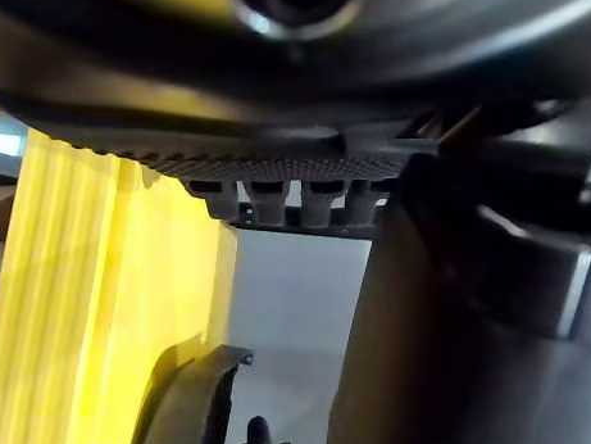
(1) How far off is point column 19, row 357 from whoever took this picture?
Solution: 177 mm
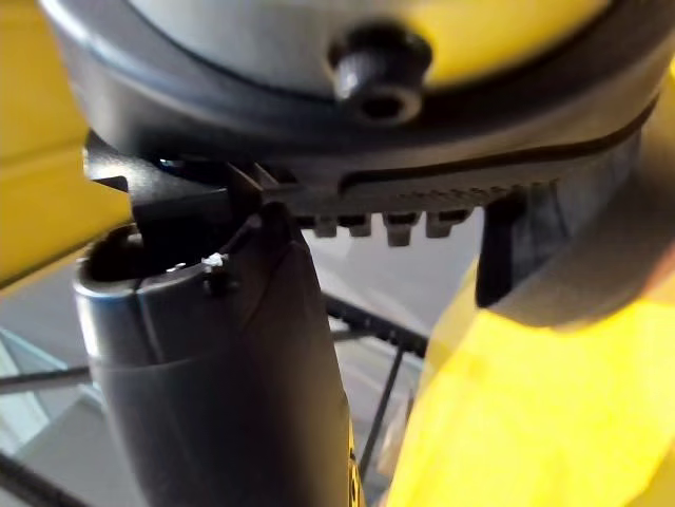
(2) How far off is point column 296, row 172 from whoever took this picture?
Solution: 64 mm
